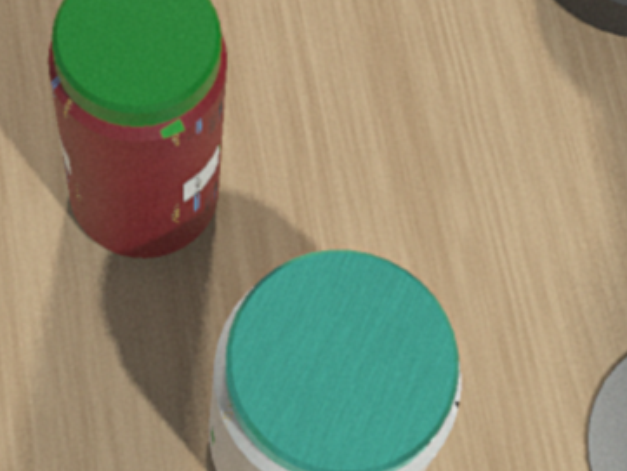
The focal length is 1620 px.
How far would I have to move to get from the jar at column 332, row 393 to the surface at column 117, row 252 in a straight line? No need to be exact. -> 16 centimeters
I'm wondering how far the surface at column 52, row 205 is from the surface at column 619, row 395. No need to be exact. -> 25 centimeters
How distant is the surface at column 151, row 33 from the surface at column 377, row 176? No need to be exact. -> 18 centimeters
